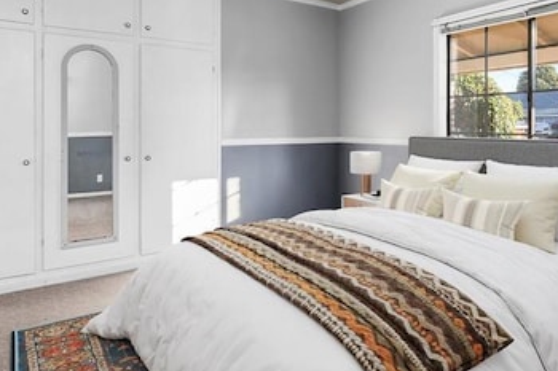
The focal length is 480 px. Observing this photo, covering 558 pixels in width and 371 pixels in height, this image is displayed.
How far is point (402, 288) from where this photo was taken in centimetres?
171

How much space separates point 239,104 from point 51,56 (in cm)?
159

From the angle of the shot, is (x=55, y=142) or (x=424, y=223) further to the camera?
(x=55, y=142)

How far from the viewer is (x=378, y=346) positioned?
1.43 meters

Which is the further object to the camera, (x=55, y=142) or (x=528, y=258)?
(x=55, y=142)

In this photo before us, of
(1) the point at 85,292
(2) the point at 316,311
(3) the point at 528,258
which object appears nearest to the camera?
(2) the point at 316,311

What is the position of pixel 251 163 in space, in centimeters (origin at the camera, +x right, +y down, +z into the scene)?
(-25, -23, 478)

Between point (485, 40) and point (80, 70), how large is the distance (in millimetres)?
3201

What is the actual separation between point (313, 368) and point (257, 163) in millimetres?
3517

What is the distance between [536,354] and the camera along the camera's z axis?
1620 millimetres

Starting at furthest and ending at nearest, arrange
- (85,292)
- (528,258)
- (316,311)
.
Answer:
(85,292) > (528,258) > (316,311)

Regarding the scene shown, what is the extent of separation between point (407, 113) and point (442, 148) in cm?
70

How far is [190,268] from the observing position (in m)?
2.27

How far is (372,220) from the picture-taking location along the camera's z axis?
8.43ft

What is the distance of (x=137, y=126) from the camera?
13.6 feet

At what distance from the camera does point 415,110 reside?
163 inches

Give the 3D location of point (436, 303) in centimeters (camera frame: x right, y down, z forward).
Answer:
(54, 40, 162)

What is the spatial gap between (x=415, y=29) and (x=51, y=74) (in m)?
2.96

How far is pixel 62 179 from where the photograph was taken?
13.0 feet

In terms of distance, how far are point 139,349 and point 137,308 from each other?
0.22 meters

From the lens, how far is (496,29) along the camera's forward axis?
346cm

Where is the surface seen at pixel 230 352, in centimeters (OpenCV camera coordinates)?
(-14, 53, 165)

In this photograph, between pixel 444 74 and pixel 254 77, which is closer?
pixel 444 74
